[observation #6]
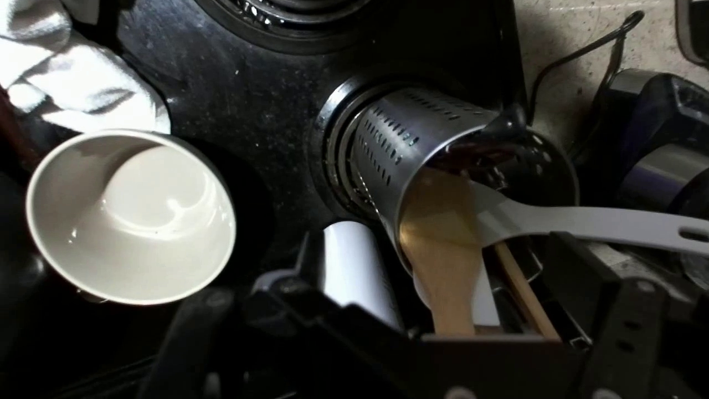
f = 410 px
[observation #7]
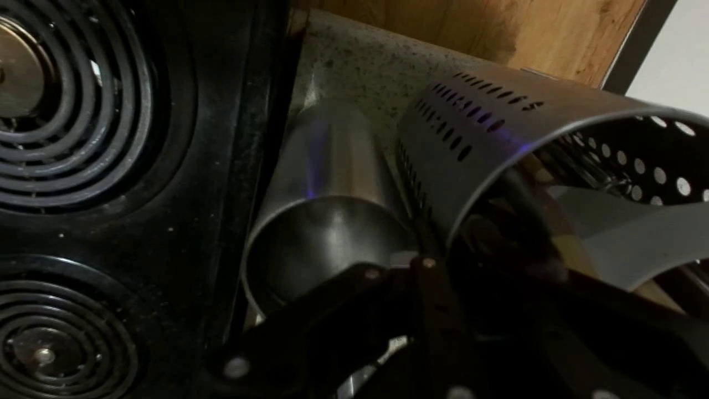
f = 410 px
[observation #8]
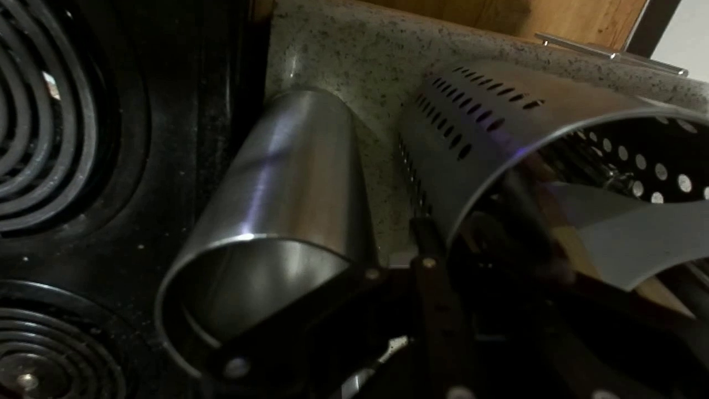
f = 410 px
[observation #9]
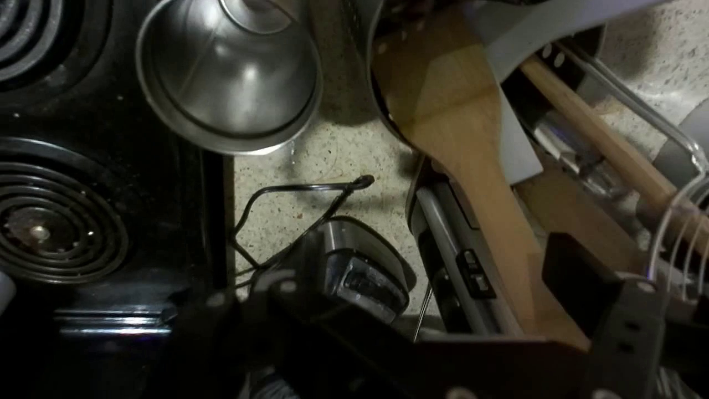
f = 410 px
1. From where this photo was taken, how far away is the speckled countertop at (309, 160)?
Approx. 43.9 cm
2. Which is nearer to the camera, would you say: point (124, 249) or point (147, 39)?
Point (147, 39)
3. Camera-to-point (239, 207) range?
Approx. 46.6 cm
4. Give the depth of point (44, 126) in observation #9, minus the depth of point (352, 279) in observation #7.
21.1 cm
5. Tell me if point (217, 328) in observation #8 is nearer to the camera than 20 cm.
Yes
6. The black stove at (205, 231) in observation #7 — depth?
Approx. 31.8 cm
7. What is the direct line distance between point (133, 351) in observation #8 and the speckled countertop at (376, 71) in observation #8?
Approx. 29.3 cm
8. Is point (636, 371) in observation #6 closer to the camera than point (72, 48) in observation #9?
Yes
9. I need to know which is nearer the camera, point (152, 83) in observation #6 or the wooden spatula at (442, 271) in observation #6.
The wooden spatula at (442, 271) in observation #6
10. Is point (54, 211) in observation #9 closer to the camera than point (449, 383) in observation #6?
No
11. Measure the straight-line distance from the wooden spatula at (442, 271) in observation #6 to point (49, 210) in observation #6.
Approx. 31.2 cm
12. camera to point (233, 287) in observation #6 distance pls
Approx. 46.0 cm
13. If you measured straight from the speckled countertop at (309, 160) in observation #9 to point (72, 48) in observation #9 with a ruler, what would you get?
Approx. 22.2 cm
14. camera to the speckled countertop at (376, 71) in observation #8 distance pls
Approx. 28.1 cm
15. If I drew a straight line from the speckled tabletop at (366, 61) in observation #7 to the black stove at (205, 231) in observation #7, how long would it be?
Approx. 18.3 cm
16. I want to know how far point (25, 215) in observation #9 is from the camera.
Approx. 36.5 cm
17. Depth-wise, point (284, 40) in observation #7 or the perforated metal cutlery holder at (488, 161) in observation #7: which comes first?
The perforated metal cutlery holder at (488, 161) in observation #7
